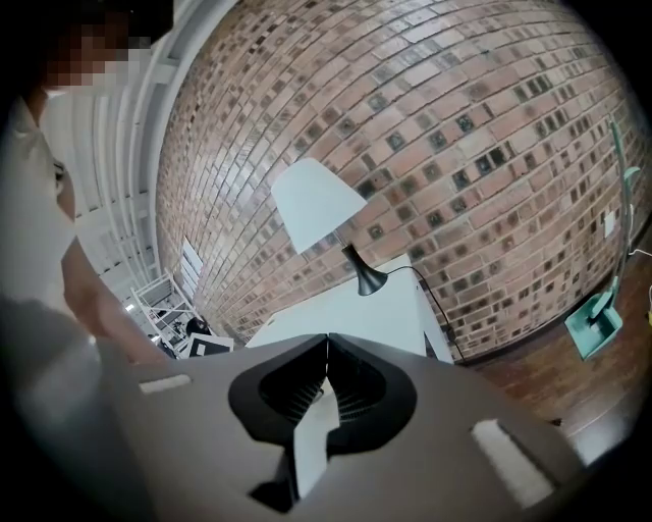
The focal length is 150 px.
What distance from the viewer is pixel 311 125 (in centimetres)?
38.6

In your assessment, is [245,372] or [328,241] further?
[328,241]

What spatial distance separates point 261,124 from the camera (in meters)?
0.429

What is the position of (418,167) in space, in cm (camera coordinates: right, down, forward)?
(24.2, -24.4, 34.2)

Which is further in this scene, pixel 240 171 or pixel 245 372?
pixel 240 171

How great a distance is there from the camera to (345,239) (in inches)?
20.17

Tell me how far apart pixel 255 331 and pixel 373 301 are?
46.98 inches

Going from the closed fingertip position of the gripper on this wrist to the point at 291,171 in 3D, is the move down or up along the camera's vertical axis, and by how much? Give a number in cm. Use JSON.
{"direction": "up", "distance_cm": 23.6}

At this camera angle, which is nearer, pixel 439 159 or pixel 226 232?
pixel 439 159

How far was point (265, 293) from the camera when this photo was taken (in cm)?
82.9

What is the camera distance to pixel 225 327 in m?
1.490

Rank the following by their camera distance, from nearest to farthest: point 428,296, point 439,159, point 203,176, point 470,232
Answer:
1. point 439,159
2. point 470,232
3. point 428,296
4. point 203,176

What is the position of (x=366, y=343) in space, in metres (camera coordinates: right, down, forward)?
(0.024, 0.054, 0.089)

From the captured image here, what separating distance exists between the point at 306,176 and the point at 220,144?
613mm

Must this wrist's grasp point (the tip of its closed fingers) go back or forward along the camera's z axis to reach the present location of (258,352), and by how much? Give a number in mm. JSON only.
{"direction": "back", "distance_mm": 35}

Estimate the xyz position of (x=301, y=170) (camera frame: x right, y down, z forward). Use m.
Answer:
(-0.057, -0.185, 0.295)

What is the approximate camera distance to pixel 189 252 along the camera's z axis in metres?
1.054

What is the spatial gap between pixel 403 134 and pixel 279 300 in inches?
34.47

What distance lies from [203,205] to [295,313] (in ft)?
2.690

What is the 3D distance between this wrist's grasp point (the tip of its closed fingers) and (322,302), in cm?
46.9

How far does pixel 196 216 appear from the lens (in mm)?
807

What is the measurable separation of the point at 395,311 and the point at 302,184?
0.317 m

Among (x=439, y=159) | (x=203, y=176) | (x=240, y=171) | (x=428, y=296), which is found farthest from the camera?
(x=203, y=176)

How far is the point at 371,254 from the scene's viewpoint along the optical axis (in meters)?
0.502

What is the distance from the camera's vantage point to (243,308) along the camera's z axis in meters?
1.031

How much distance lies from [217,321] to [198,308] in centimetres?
52.2

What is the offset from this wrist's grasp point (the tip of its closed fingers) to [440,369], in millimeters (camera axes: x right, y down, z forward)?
(60, 0, -53)
